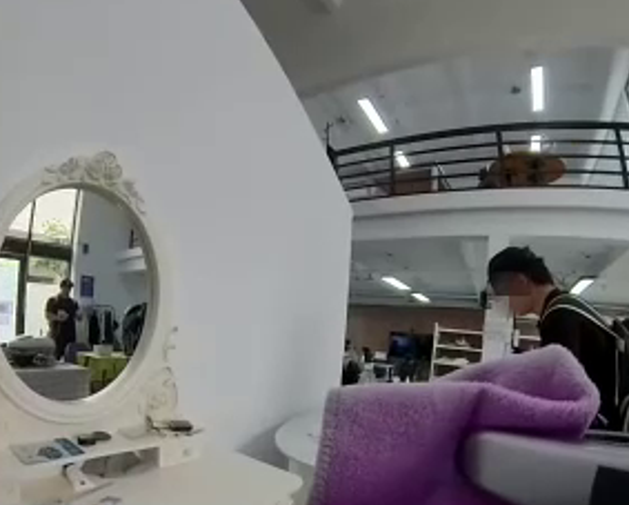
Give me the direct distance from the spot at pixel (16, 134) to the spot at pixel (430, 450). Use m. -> Close to 0.925 m.
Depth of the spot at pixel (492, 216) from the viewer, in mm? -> Roughly 3192 mm from the viewpoint.
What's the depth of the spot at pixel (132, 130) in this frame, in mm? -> The camera is 880 mm from the spot at pixel (132, 130).
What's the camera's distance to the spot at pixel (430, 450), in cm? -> The spot at pixel (430, 450) sits about 12.8 cm away.
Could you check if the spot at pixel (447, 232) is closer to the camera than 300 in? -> Yes
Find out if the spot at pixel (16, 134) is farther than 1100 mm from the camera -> No
